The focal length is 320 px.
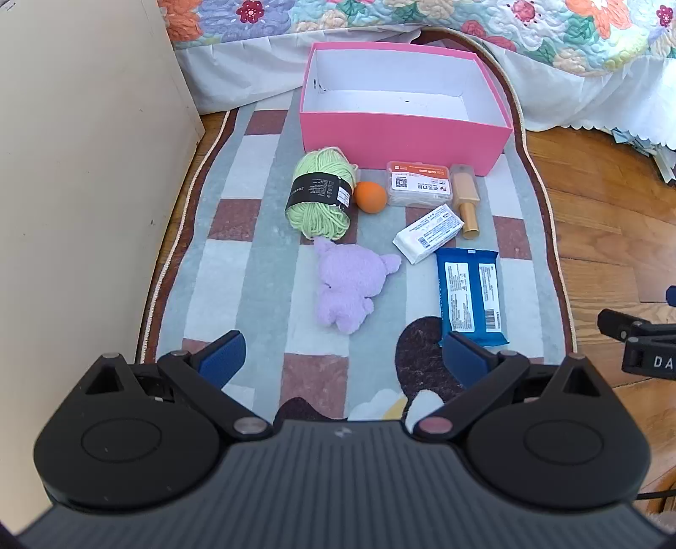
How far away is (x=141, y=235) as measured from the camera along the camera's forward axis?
350mm

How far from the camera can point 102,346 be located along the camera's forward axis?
269 millimetres

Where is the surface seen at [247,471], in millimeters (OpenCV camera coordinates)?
(-17, 38, 46)

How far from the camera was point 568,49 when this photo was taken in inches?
12.85

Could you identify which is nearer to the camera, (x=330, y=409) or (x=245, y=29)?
(x=330, y=409)

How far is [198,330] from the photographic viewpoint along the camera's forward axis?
1.141ft

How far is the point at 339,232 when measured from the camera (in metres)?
0.371

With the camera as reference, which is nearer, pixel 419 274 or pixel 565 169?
pixel 419 274

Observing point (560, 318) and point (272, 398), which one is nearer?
point (272, 398)

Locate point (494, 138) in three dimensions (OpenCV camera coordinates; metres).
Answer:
(0.208, -0.166, 0.367)

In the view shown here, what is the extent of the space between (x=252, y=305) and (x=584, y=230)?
53.1 cm

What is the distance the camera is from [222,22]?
382 mm

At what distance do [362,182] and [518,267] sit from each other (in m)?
0.243

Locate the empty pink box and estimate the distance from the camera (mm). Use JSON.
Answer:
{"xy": [401, 134], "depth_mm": 378}

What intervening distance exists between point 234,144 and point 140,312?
1.000 ft

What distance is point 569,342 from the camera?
0.338 metres

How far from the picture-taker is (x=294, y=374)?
12.93 inches

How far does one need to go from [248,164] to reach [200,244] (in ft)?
0.484
